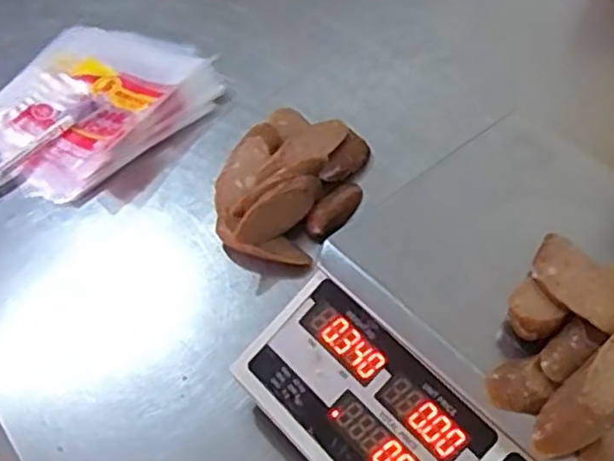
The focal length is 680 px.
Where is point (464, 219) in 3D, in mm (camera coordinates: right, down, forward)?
(120, -8, 500)

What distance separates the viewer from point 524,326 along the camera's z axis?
1.326 feet

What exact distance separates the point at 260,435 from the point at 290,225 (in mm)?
194

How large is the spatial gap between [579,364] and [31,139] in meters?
0.56

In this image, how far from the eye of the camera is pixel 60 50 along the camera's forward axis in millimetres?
781

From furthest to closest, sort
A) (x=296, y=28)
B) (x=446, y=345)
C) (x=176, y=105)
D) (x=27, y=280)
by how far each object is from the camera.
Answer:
(x=296, y=28), (x=176, y=105), (x=27, y=280), (x=446, y=345)

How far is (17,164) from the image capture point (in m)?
0.68

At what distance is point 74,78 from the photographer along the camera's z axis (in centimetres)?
75.2

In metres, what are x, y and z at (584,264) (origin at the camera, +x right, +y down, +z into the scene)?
(0.183, 0.023, 0.429)

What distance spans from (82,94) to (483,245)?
1.516 ft

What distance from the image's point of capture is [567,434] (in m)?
0.36

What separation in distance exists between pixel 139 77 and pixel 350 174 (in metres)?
0.26

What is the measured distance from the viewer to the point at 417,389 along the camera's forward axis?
0.44 meters

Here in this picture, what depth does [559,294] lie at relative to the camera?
0.41 meters

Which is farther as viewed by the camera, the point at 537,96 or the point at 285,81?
the point at 537,96

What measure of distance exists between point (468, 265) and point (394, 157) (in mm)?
233

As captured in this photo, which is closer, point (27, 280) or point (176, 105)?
point (27, 280)

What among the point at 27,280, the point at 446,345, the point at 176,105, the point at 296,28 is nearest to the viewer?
the point at 446,345

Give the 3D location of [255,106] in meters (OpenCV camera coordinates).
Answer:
(-0.052, -0.131, 0.751)

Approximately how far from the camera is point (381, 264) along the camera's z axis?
0.48m

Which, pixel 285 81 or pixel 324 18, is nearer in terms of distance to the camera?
pixel 285 81

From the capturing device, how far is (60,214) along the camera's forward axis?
65.7cm

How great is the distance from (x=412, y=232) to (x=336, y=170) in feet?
0.61
